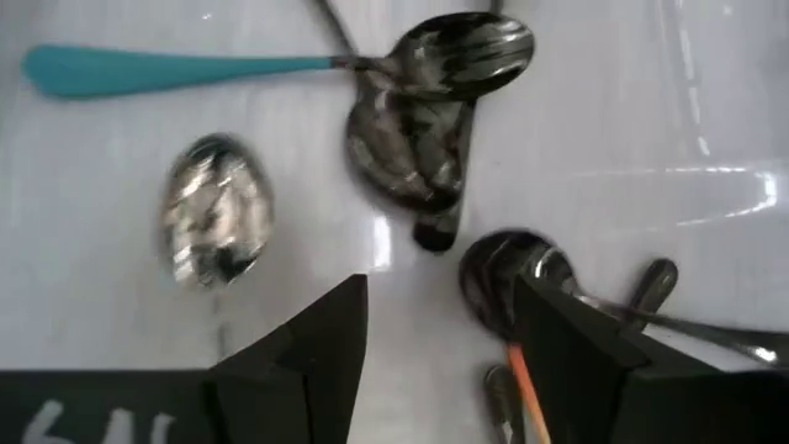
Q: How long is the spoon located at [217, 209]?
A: 0.054 meters.
